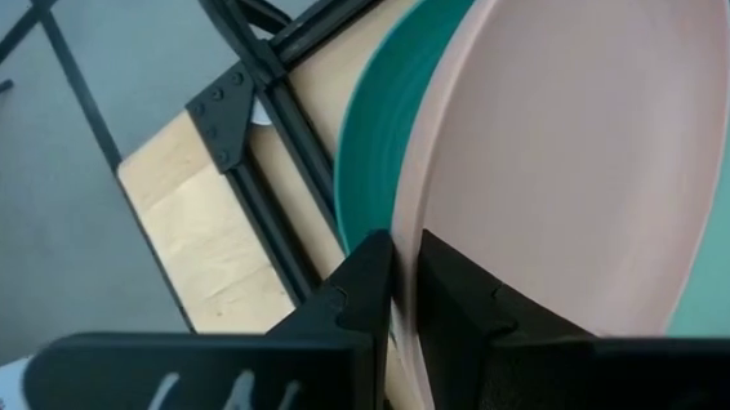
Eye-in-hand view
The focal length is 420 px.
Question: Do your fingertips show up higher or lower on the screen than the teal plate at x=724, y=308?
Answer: The fingertips are higher in the photo.

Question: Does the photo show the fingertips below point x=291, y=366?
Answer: No.

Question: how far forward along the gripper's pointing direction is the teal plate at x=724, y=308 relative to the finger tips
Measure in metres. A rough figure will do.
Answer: Still 0.08 metres.

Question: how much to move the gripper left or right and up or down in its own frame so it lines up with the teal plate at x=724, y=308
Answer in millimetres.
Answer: Shift 179 millimetres right and 81 millimetres down.

